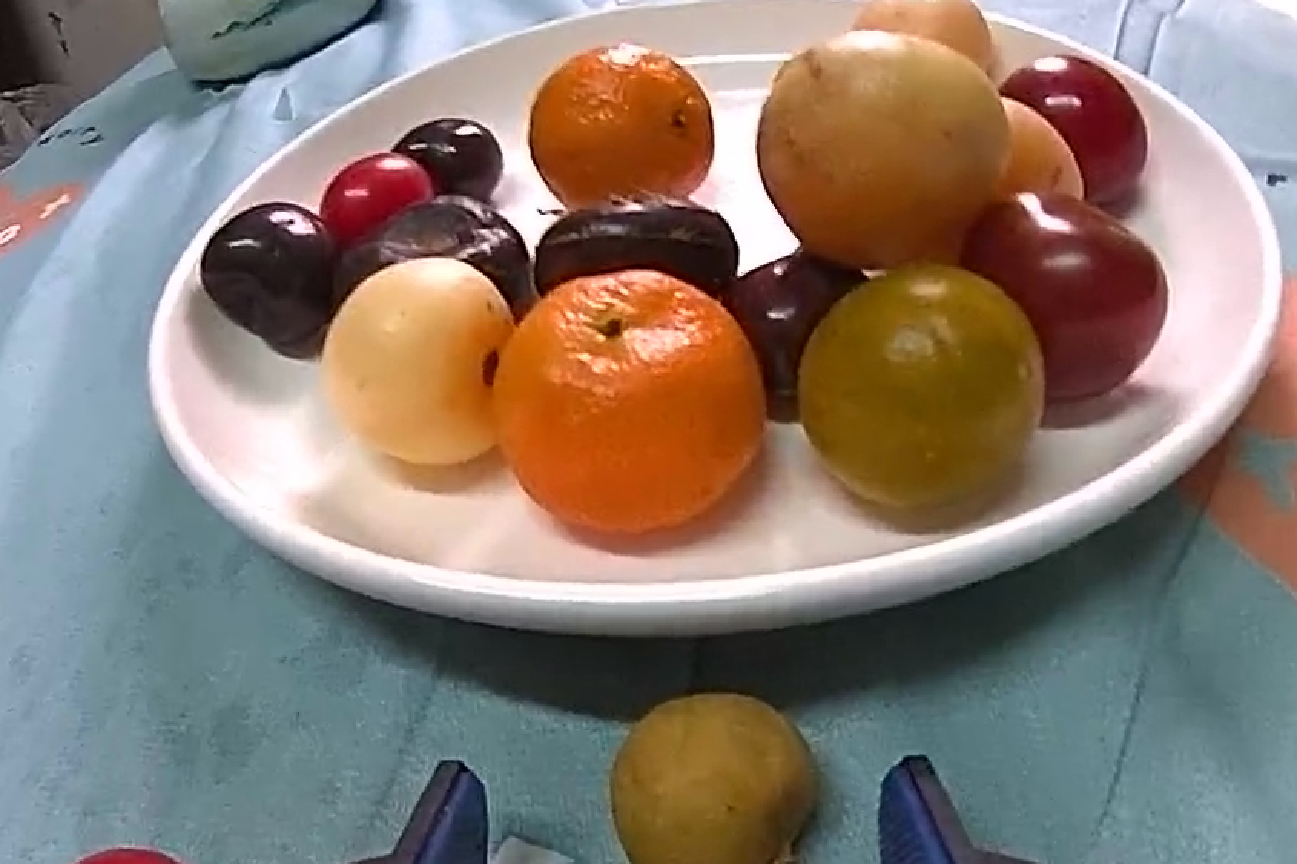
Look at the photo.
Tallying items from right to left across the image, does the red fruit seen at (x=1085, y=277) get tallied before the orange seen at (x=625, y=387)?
yes
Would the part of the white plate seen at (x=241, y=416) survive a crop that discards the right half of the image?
yes
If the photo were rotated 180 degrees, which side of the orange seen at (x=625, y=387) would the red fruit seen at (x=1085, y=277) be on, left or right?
left
